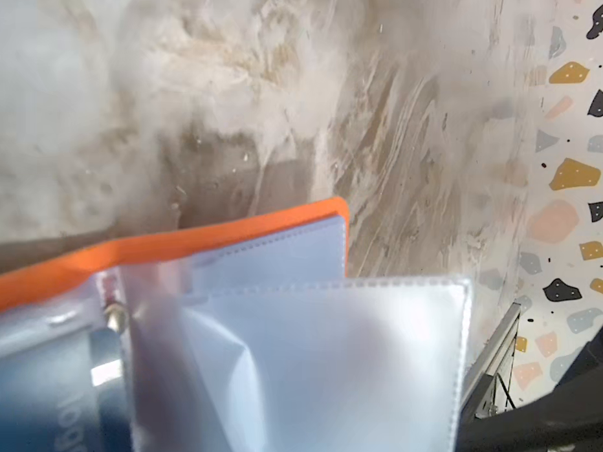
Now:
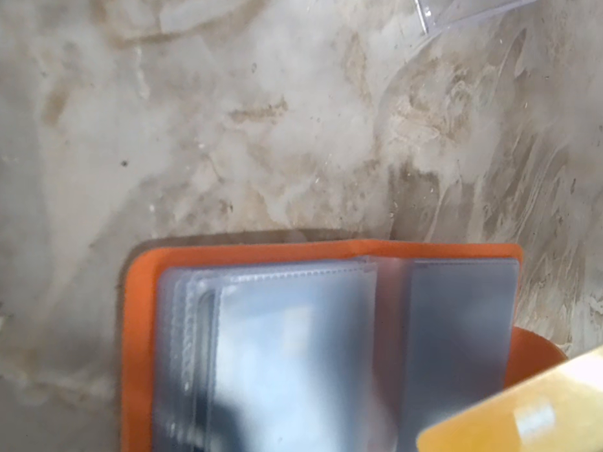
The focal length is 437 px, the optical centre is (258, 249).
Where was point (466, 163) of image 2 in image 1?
[298, 112]
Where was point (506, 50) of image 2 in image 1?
out of view
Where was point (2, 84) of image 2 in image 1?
out of view
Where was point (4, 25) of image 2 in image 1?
out of view
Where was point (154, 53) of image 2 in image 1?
out of view
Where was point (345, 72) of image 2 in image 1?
out of view
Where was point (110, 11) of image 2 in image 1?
out of view
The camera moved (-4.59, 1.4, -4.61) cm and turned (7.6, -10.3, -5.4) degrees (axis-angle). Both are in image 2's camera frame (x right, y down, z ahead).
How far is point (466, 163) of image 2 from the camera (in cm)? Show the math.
Match in image 1: (298, 112)
Lens distortion: small, but non-square pixels can throw off triangulation
Depth by eye: about 17.9 cm
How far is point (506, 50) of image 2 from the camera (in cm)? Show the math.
Match in image 1: out of view, so can't triangulate
Depth by eye: about 19.0 cm
